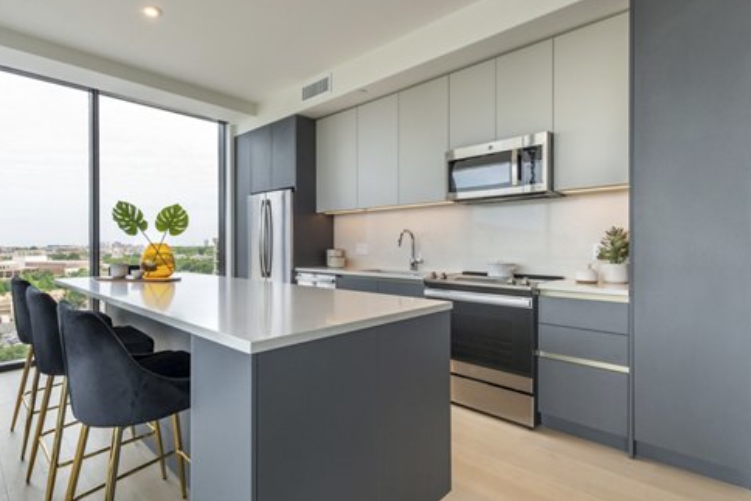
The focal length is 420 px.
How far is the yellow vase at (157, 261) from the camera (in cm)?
283.0
